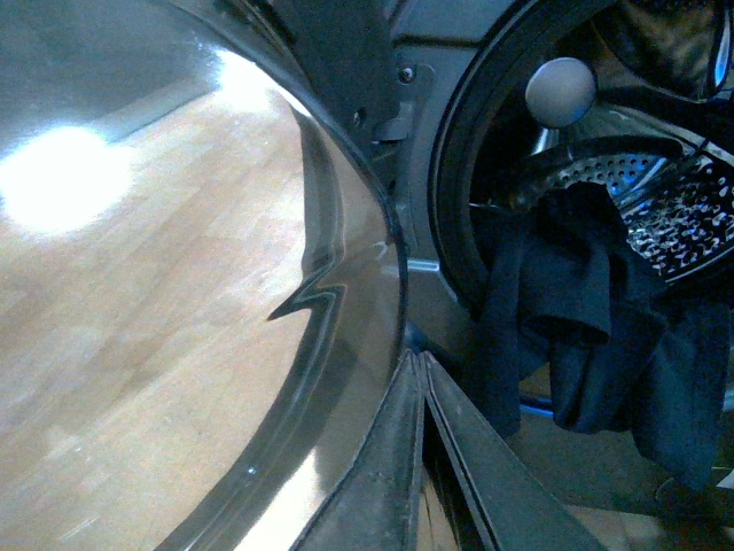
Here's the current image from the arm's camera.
I'm trying to figure out how much farther back the spot at pixel <485, 381> is than the spot at pixel <439, 402>. Any idea? I need it in centimetres. Number only.
33.0
Tell me by how much the spot at pixel <592, 178> is farther from the camera than the spot at pixel <281, 39>. I need it in centimetres. Number only.
61.2
Depth to the spot at pixel <572, 22>, please. I need it in centimetres. Number only.
31.0
Tell me the distance between the camera and the spot at pixel <151, 226>. I need it in centimetres. Number only.
17.8
The spot at pixel <634, 515> is how far from the spot at pixel <572, 22>? I need it in centimetres. Number only.
66.9
the depth at the spot at pixel <634, 515>? I need it in centimetres. Number only.
65.6
